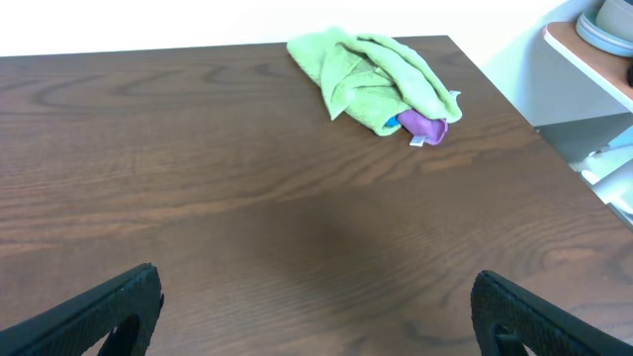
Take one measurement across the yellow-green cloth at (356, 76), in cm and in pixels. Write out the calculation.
True span ≈ 31.2 cm
Edge pixels: (291, 55), (460, 111)
Span in pixels = √((460 − 291)² + (111 − 55)²) = 178 px
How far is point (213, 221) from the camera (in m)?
0.386
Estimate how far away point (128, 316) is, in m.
0.080
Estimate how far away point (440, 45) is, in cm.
70.6
